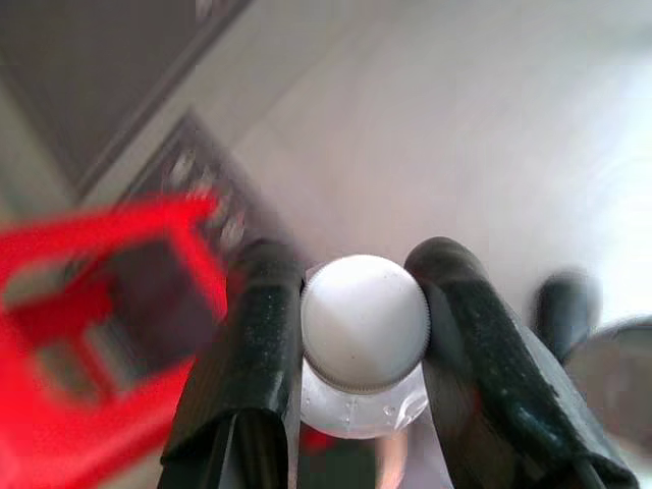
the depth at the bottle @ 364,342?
7.9 cm
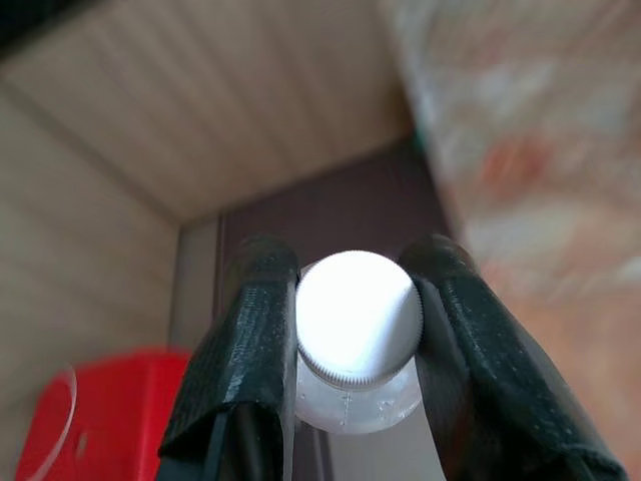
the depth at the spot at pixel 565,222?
21.2 cm
